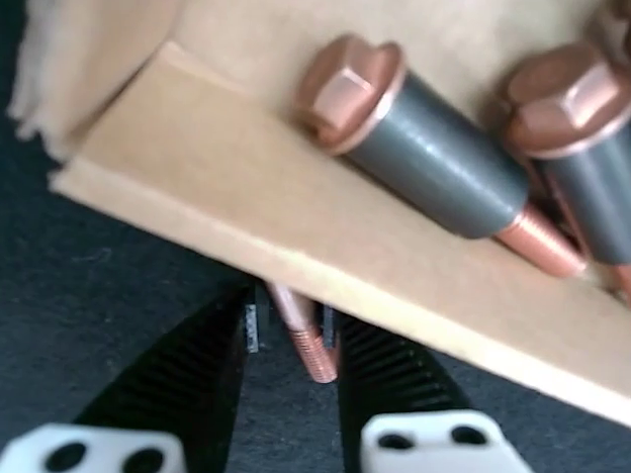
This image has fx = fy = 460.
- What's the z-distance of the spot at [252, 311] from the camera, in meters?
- Roughly 0.121 meters.
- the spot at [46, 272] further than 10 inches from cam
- No.
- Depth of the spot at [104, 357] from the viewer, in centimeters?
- Roughly 13.8 centimeters.
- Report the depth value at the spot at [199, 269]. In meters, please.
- Roughly 0.124 meters.
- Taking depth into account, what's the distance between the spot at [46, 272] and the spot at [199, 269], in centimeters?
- Roughly 4.2 centimeters.
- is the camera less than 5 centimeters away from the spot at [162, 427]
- No.
